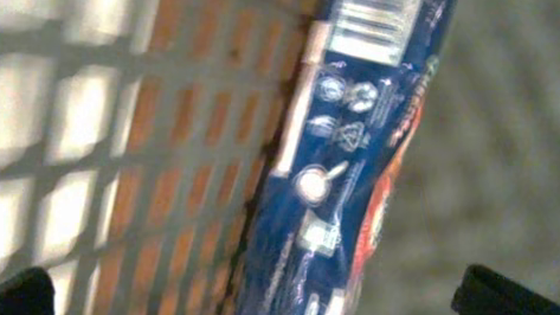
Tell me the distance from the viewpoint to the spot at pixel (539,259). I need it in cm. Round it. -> About 21 cm.
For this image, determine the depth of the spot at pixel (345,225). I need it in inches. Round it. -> Maybe 7 in.
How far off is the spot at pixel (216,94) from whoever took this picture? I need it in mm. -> 164 mm or so.
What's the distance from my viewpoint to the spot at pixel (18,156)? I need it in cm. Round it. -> Close to 11 cm.
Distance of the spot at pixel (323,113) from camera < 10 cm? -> no
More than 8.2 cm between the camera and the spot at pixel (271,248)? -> yes
